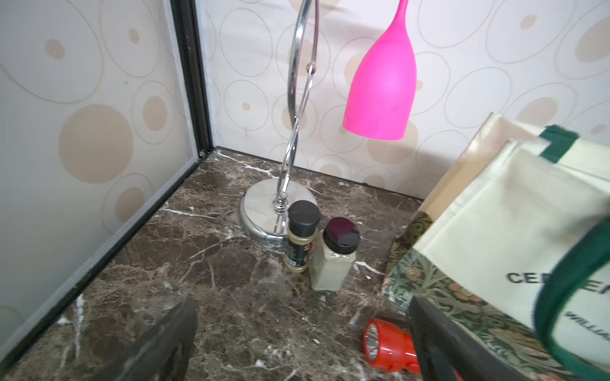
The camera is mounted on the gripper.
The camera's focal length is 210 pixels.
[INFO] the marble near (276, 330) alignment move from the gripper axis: left 31 millimeters; down 171 millimeters
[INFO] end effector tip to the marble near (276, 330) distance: 200 millimeters
